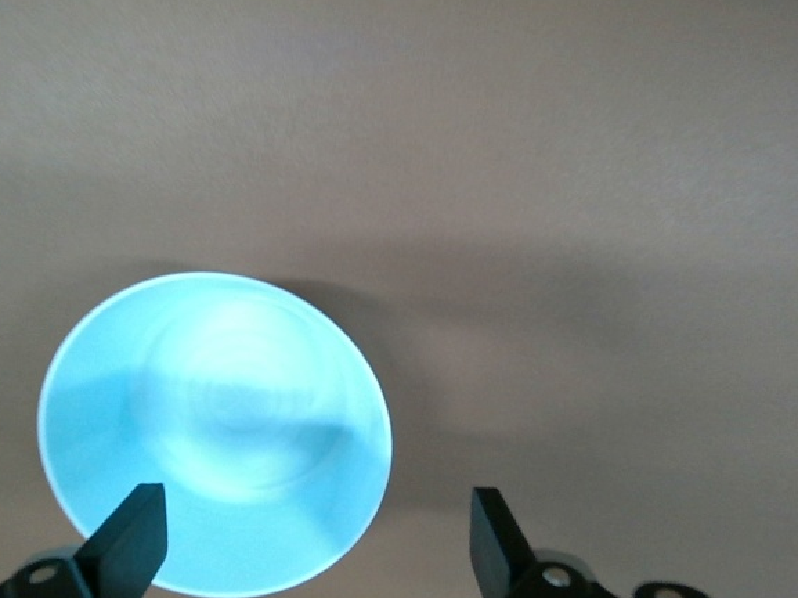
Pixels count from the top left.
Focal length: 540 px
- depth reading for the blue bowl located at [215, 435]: 8.8 inches.
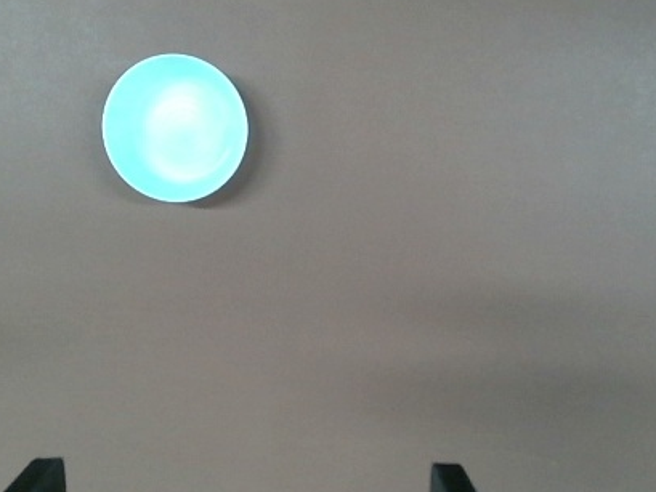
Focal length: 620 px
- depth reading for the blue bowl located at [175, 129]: 21.3 inches.
